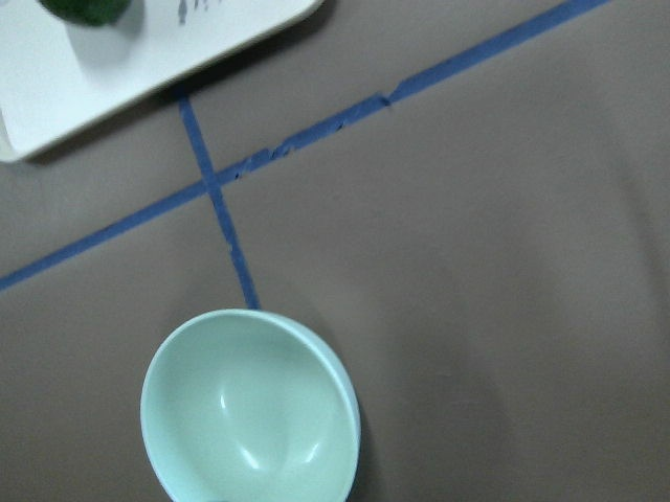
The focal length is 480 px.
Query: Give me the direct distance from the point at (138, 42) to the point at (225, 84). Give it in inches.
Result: It's about 2.8 in.
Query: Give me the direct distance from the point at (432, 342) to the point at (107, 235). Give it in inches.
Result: It's about 9.7 in.
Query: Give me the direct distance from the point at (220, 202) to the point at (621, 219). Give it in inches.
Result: It's about 9.4 in.
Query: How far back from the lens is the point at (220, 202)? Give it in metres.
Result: The depth is 0.326 m.
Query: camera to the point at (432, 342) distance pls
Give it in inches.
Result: It's roughly 11.3 in from the lens.
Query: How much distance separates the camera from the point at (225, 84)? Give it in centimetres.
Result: Estimated at 31.8 cm.
